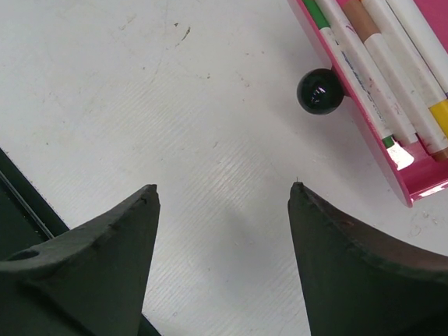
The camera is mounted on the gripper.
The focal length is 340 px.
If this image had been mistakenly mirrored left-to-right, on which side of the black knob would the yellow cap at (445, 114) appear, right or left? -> Left
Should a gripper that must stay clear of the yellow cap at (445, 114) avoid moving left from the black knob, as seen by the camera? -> No
